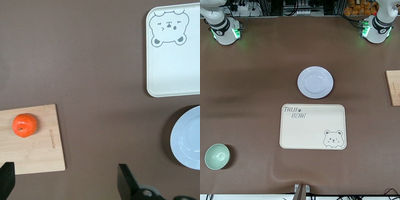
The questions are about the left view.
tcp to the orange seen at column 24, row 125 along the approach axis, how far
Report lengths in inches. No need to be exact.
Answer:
around 14 inches
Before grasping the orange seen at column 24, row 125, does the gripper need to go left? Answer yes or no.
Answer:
yes
